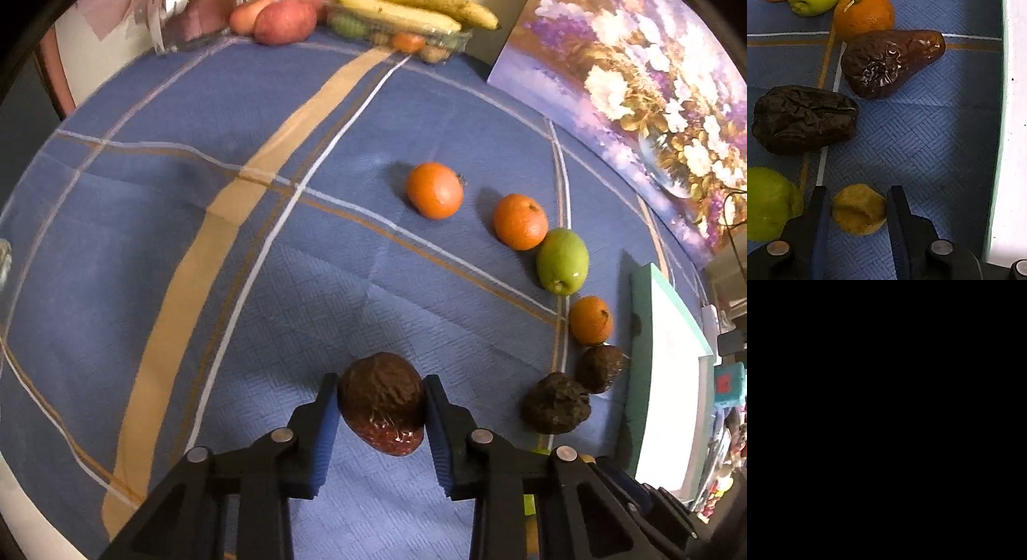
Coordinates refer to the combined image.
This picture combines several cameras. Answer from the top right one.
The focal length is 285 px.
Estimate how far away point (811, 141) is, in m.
0.135
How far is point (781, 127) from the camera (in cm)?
13.3
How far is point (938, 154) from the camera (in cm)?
13.4
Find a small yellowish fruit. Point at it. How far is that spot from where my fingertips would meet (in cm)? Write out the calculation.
Where the fingertips would meet: at (857, 199), depth ≈ 12.9 cm
Small yellowish fruit: at (859, 210), depth ≈ 12.2 cm
Forward = object depth − fingertip depth = 12.2 − 12.9 = -0.7 cm
Right of the fingertips ≈ 0.1 cm
Down from the fingertips ≈ 0.3 cm
Distance = √(forward² + right² + down²) = √((-0.7)² + 0.1² + 0.3²) = 0.8 cm
